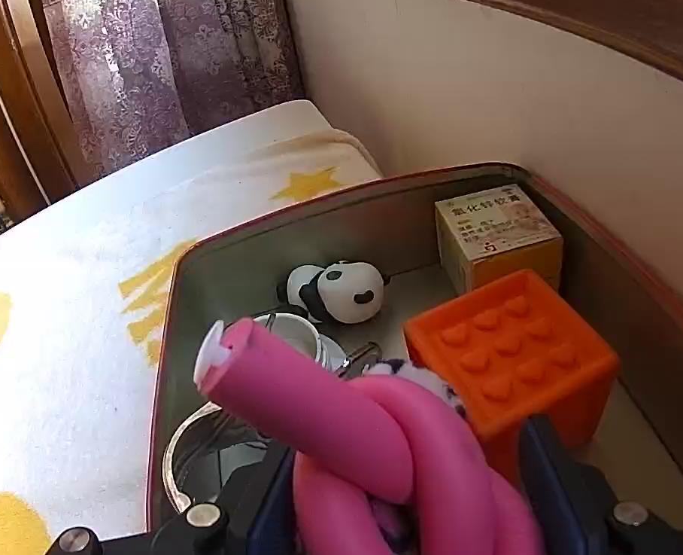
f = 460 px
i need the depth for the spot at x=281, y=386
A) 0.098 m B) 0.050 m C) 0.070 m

C

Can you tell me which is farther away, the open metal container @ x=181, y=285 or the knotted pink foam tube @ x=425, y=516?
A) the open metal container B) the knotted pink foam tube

A

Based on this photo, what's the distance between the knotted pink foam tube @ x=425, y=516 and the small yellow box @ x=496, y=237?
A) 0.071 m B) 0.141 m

B

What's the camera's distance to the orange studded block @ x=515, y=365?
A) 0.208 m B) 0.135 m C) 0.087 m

B

